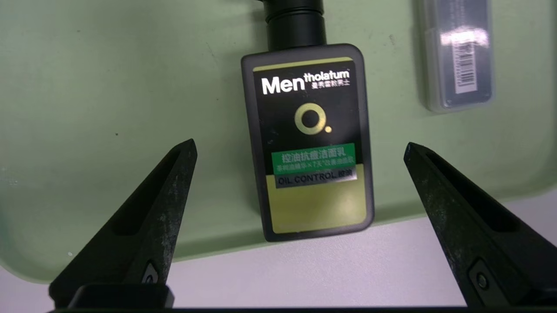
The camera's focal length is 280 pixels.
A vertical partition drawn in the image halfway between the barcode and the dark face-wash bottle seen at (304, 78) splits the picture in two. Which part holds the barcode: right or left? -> right
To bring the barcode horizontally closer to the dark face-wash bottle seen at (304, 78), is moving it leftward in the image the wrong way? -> no
